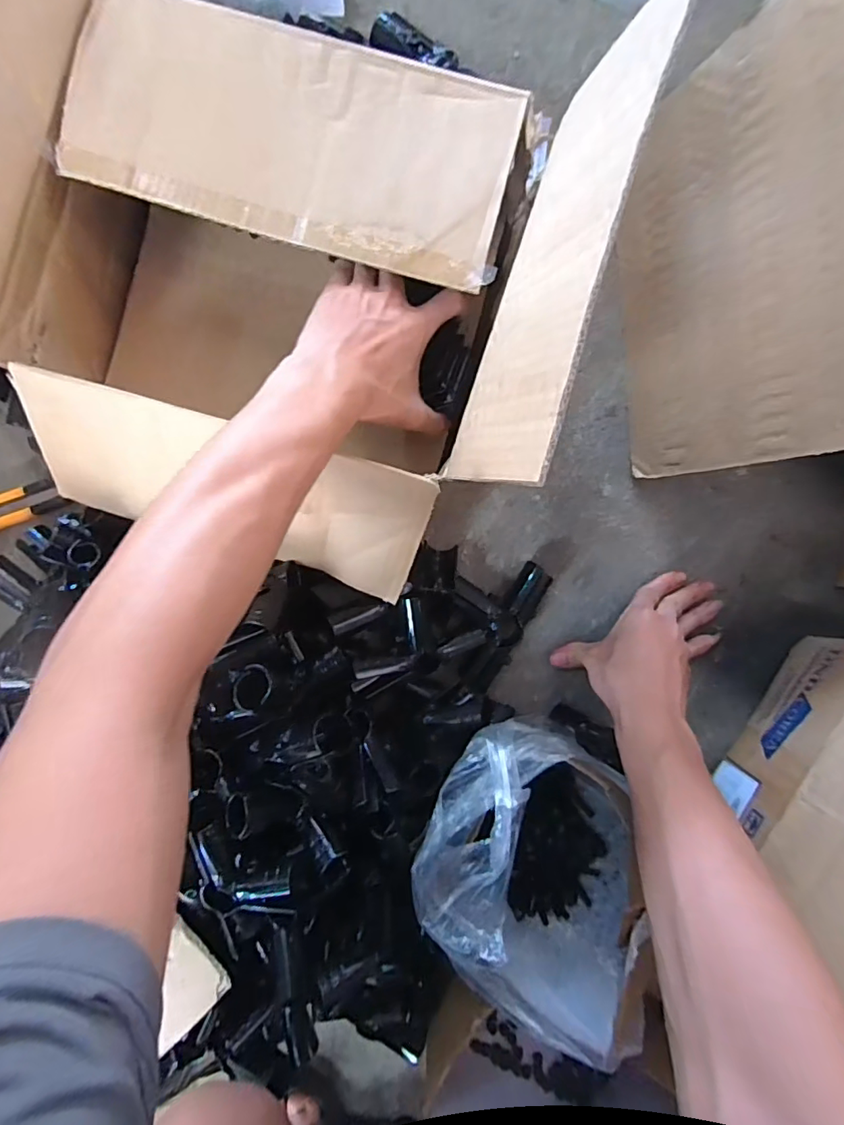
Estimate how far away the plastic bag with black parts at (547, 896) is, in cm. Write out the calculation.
Edges: (532, 719), (585, 1065)
Actual size ≈ 30.2 cm
Size in pixels = √((585 - 532)² + (1065 - 719)²) = 350 px
Focal length ≈ 530 px
Distance = focal length × actual size / size in pixels = 530 × 30.2 / 350 = 45.7 cm
